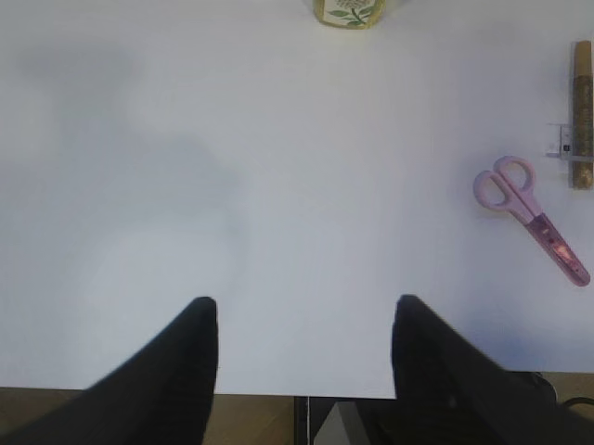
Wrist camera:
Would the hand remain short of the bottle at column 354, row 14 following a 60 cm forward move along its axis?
no

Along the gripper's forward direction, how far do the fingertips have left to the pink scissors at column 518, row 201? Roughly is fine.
27 cm

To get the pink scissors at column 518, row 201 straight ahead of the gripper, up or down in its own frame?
down

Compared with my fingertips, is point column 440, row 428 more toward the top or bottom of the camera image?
bottom

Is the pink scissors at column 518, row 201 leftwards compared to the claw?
no

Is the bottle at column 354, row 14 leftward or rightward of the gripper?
right

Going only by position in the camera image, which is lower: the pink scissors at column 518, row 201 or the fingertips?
the fingertips

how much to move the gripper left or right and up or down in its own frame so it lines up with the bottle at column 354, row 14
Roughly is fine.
right by 4 cm; up by 9 cm

